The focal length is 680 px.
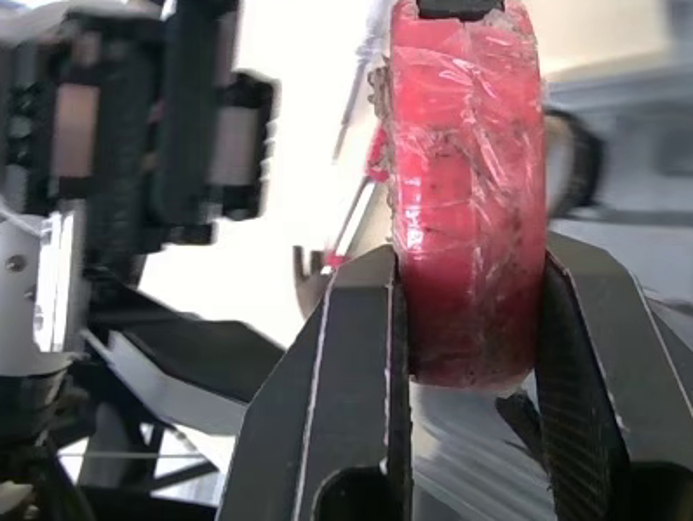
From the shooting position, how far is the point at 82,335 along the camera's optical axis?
0.162 m

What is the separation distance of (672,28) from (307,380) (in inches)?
6.68

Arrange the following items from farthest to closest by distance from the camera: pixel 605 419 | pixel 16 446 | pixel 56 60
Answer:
pixel 16 446, pixel 56 60, pixel 605 419

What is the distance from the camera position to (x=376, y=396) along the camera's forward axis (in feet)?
0.209

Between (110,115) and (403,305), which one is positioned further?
(110,115)

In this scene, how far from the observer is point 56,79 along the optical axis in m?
0.148

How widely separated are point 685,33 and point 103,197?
157 mm

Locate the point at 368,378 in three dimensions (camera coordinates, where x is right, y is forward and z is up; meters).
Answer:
(0.002, 0.066, -0.011)

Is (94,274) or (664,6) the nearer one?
(94,274)

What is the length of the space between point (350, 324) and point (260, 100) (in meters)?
0.114

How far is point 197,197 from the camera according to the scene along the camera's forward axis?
0.169m

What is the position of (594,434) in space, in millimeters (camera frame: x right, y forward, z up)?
(23, 63, -16)

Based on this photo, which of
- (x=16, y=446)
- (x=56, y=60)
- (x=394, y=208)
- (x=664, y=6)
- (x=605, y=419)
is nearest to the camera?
(x=605, y=419)

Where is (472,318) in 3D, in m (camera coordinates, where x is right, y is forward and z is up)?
(0.015, 0.081, -0.007)

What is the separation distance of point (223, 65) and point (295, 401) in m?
0.120

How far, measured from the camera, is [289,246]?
0.404 m

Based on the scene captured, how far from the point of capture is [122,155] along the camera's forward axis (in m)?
0.160

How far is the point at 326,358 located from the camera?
0.068 m

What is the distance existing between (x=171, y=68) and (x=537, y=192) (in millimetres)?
108

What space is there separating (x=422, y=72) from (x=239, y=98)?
0.314ft

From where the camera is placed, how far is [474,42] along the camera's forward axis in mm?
83

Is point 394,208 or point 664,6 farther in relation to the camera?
point 664,6

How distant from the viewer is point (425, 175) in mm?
79
